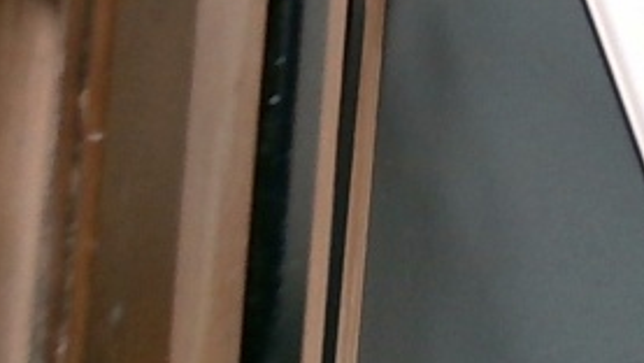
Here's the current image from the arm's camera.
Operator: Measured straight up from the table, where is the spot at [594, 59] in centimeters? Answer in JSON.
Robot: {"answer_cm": 0.0}
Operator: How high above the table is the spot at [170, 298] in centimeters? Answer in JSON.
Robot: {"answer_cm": 26.2}
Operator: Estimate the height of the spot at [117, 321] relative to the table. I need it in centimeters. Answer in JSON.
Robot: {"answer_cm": 28.0}
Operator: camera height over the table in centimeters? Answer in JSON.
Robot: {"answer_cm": 41.9}
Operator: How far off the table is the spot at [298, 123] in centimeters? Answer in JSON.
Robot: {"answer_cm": 27.9}
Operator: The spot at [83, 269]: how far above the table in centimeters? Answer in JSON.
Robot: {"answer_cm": 29.1}
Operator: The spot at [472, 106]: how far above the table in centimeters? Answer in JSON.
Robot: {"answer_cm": 0.0}
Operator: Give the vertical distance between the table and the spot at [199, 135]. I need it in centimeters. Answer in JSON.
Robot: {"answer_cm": 25.4}
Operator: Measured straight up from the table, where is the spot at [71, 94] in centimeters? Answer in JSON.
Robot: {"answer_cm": 29.2}
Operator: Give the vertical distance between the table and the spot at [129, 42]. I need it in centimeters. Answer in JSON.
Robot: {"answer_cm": 28.3}
